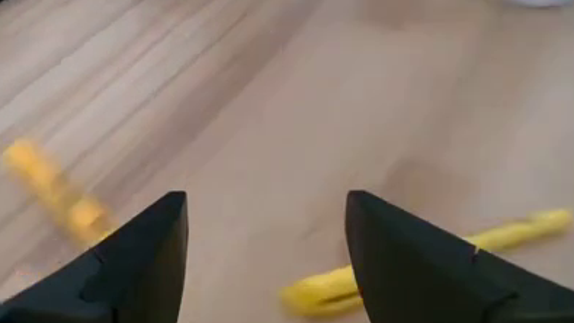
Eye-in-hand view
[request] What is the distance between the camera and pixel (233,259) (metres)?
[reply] 0.229 metres.
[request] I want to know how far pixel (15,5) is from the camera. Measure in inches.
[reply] 15.6 inches.
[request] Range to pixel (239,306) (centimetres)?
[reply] 21.5 centimetres.
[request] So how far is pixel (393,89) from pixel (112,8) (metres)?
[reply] 0.246 metres.
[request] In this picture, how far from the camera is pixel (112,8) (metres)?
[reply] 0.384 metres.
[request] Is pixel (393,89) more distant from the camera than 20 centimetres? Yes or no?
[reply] Yes.
